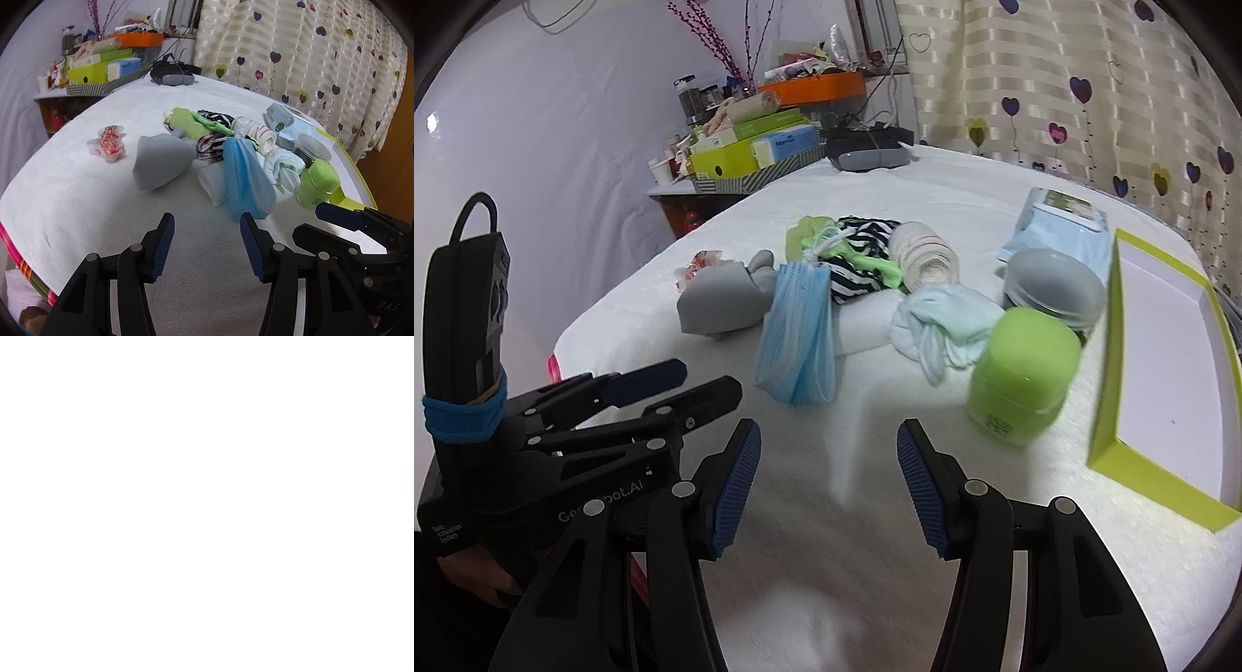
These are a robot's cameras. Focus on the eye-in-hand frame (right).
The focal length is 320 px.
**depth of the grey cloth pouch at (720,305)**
~22.6 centimetres.

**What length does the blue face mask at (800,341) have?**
~8.6 centimetres.

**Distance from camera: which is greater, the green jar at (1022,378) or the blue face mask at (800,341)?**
The blue face mask.

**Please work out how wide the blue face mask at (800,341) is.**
~4.0 centimetres.

